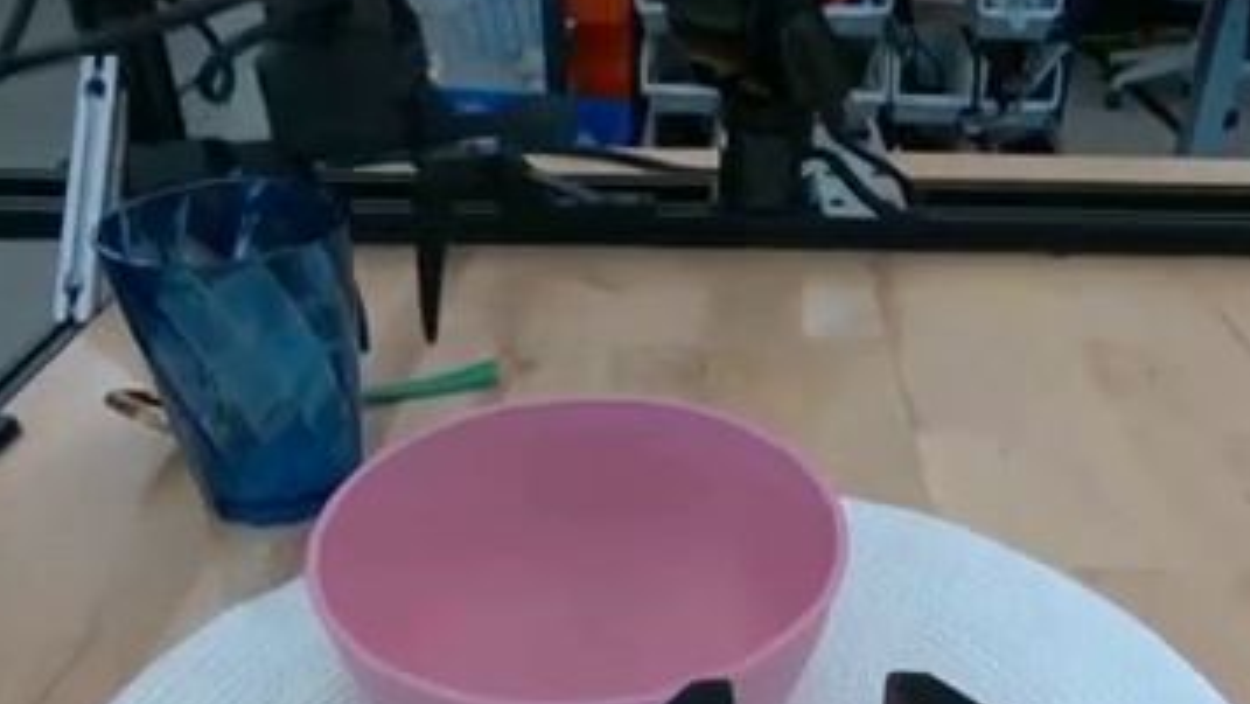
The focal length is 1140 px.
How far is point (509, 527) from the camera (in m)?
0.387
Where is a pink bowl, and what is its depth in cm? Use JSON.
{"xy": [575, 555], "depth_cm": 39.2}
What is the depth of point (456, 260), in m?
0.661
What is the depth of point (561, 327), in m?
0.593
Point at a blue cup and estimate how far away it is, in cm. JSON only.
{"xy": [243, 320], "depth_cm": 40.0}
